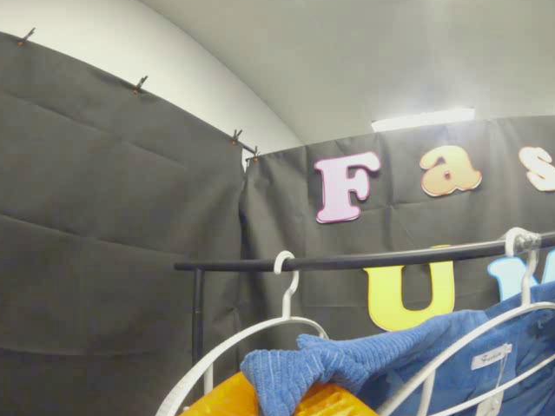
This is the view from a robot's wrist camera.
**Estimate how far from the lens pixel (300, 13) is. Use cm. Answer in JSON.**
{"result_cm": 154.1}

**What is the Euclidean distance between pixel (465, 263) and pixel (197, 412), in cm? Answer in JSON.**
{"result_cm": 88.8}

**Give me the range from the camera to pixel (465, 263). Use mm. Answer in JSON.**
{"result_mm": 705}

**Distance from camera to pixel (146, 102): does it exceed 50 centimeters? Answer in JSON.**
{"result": true}

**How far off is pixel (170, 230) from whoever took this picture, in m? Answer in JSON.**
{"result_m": 0.956}

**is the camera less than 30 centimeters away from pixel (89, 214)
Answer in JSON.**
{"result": false}

